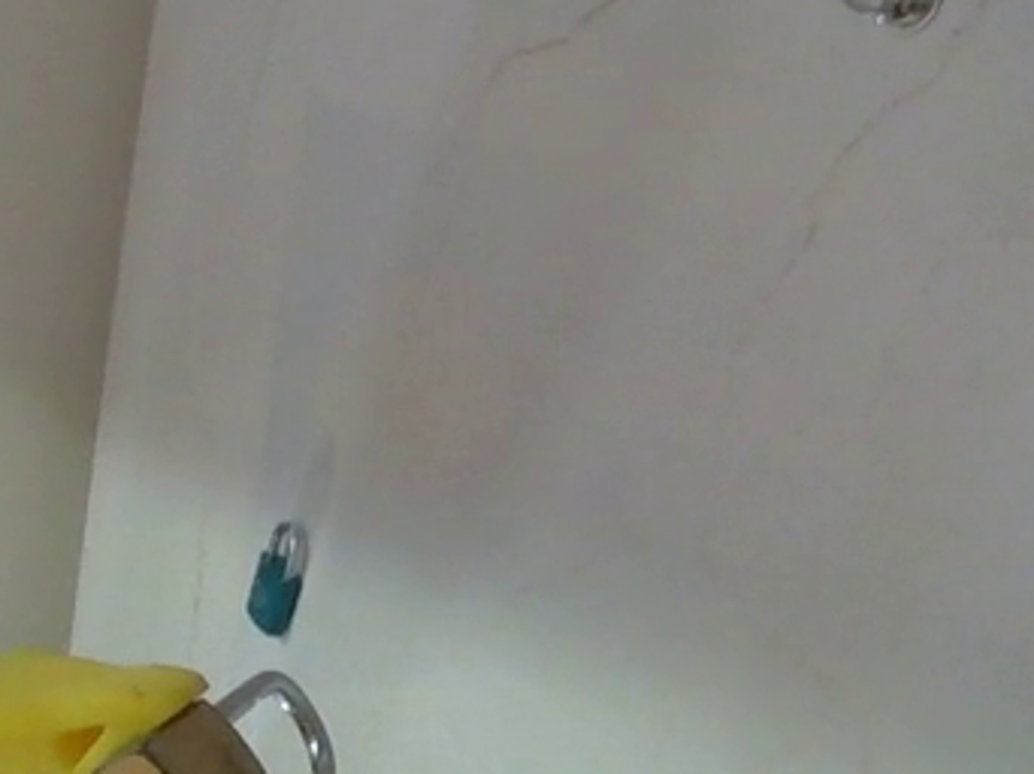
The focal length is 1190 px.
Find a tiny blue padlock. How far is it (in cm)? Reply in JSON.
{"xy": [282, 563], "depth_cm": 45.4}
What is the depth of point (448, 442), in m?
0.38
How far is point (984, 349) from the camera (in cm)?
22.7
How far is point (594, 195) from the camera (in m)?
0.33
